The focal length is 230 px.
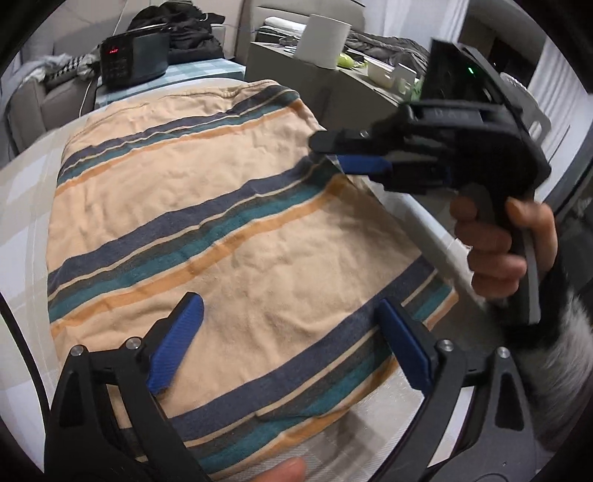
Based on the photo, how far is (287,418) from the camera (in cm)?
7.7

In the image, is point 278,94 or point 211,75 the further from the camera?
point 211,75

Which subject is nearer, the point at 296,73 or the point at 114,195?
the point at 114,195

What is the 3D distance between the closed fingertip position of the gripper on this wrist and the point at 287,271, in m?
0.015

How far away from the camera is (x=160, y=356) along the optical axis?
66 mm

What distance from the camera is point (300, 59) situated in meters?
0.455

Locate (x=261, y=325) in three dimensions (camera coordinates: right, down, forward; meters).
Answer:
(-0.014, 0.045, 0.105)

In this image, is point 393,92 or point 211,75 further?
point 211,75

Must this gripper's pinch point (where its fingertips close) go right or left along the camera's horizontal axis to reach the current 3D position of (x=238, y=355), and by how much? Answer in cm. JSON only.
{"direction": "left", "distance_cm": 2.4}

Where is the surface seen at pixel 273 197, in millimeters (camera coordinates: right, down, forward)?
(-12, -25, 158)

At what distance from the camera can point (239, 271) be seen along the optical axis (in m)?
0.120

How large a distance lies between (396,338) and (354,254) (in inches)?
2.42

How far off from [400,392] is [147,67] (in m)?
1.091

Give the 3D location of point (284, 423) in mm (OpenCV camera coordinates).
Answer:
(-3, 86, 76)

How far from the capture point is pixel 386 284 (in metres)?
0.129

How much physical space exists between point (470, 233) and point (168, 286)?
191 millimetres

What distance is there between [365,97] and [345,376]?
0.499 m

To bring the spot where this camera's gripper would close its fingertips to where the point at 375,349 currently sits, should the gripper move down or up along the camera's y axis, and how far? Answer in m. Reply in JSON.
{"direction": "down", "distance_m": 0.028}

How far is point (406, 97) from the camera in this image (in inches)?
14.86

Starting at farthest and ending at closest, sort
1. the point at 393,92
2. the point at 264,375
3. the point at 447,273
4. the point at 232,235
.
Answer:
1. the point at 393,92
2. the point at 447,273
3. the point at 232,235
4. the point at 264,375

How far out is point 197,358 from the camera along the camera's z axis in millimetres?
88

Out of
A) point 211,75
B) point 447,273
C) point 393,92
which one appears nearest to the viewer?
point 447,273

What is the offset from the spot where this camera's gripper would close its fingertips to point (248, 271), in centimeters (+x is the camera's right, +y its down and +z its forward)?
(-2.2, -1.4, -0.9)

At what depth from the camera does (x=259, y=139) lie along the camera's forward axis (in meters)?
0.196

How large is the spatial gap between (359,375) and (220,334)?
7.3 cm

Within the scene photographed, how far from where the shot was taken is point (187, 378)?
8.0 cm

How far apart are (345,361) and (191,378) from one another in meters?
0.075
